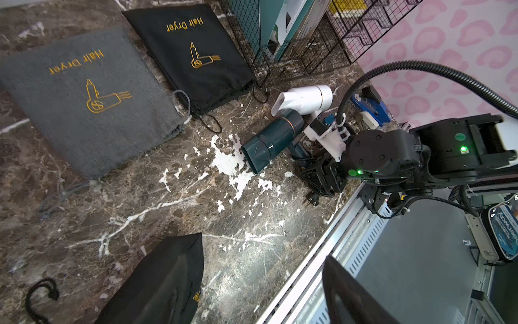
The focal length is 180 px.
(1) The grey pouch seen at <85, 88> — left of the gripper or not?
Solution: Yes
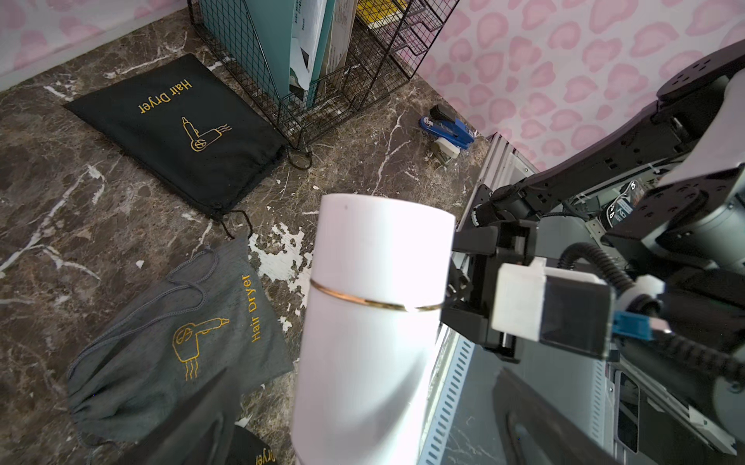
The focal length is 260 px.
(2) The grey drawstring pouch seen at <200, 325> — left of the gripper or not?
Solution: Yes
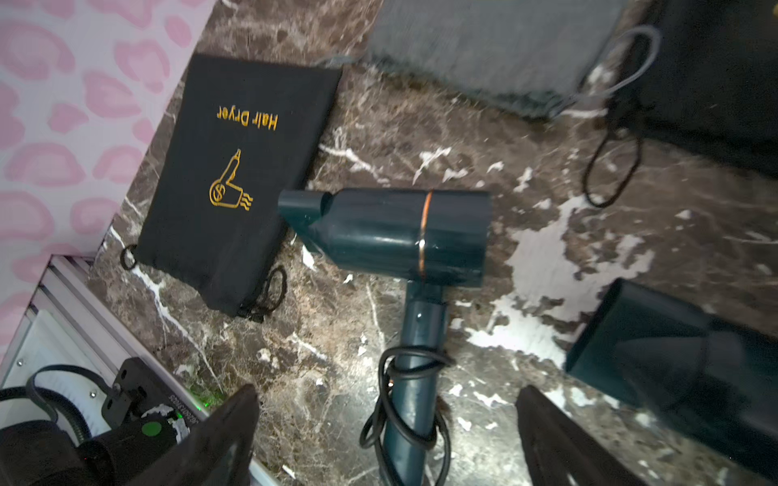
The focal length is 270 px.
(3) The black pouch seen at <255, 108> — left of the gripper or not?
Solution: Yes
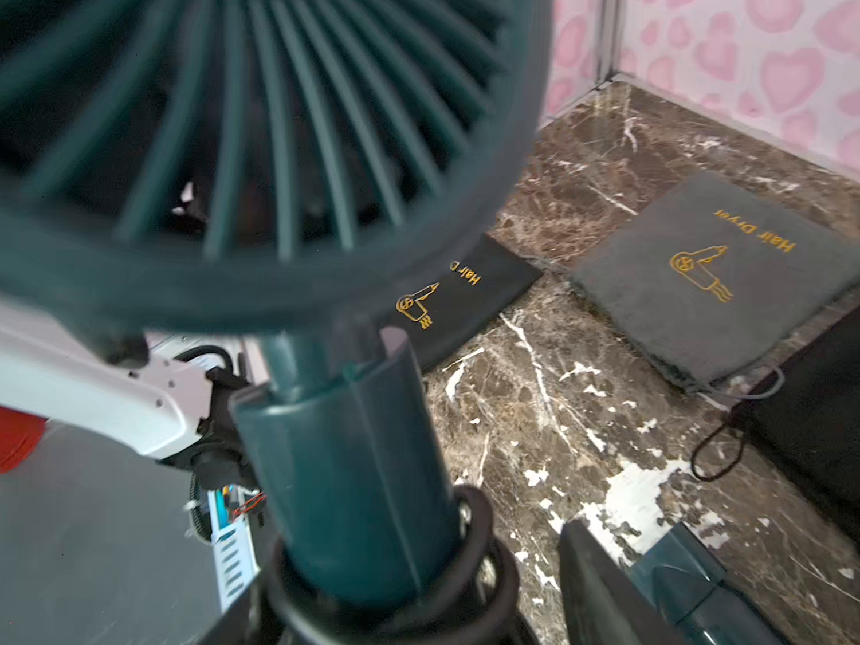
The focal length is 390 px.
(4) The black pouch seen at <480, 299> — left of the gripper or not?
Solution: No
